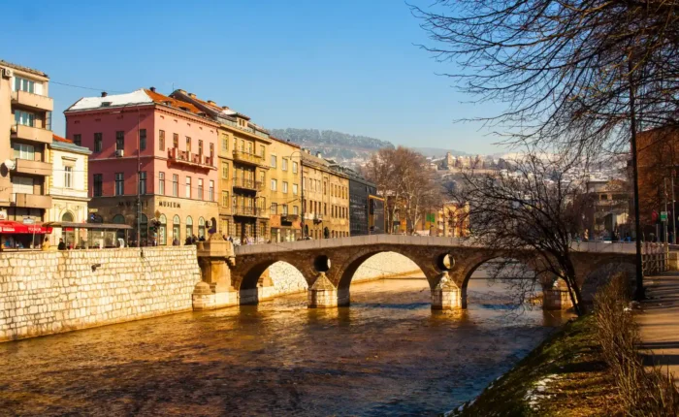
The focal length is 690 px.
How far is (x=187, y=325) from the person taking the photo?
106 ft

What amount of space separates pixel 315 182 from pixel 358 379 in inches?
2038

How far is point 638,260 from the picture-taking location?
19.9 meters

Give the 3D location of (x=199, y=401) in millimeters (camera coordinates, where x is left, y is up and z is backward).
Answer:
(3470, -4791, -17156)

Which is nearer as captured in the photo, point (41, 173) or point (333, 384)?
point (333, 384)

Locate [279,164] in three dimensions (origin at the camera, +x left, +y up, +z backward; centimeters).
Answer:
(540, 399, -6272)

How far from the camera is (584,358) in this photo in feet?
31.4

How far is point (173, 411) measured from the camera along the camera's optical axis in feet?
53.2

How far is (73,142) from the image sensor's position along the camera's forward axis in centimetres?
4588

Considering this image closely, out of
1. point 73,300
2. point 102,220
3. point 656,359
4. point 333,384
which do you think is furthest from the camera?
point 102,220

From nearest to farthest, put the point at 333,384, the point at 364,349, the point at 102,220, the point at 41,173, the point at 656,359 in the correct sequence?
the point at 656,359
the point at 333,384
the point at 364,349
the point at 41,173
the point at 102,220

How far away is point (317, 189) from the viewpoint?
7138 centimetres

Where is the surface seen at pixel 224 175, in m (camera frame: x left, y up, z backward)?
(8.73, 2.54, -52.62)

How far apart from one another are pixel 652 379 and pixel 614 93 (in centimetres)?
315

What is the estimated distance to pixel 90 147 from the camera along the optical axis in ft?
150

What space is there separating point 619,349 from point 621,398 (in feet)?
6.33

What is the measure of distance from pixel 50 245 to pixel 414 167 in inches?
1849

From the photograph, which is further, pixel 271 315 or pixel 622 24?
pixel 271 315

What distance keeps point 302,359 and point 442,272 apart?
18.2 meters

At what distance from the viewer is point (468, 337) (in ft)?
90.7

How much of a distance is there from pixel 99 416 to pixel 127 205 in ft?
97.4

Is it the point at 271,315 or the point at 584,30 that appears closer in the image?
the point at 584,30

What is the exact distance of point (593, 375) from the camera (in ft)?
27.1
